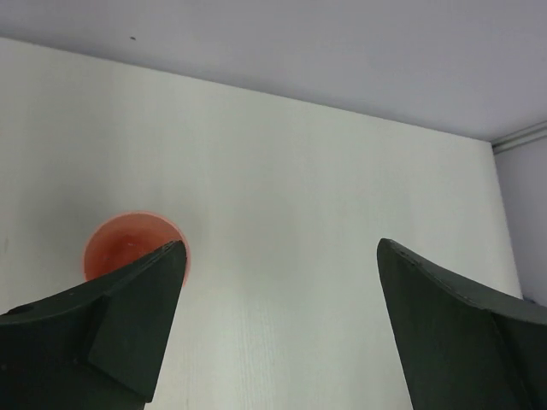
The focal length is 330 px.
[INFO] distance from camera to the spot at pixel 186,124 (meters): 0.45
[INFO] line length the spot at pixel 332,116 to the spot at pixel 186,124 (meters): 0.26
[INFO] greater camera distance (the spot at pixel 34,53, the spot at pixel 520,231): spot at pixel 520,231
[INFO] farther from viewpoint the spot at pixel 332,116 vs the spot at pixel 173,130: spot at pixel 332,116
[INFO] the spot at pixel 142,374 vs the spot at pixel 61,52 closest: spot at pixel 142,374
